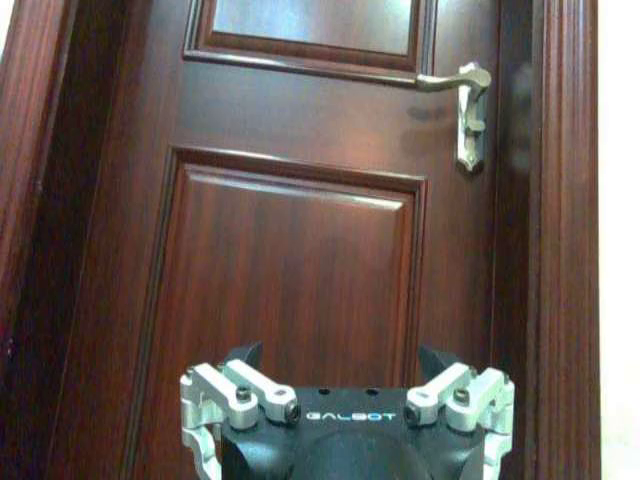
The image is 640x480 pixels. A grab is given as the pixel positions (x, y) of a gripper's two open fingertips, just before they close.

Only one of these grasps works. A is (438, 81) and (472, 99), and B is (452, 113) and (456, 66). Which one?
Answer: B

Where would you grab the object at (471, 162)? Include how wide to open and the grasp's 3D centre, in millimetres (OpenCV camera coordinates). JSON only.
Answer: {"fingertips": [[450, 111], [460, 68]], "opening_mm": 62, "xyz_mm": [219, -192, 538]}

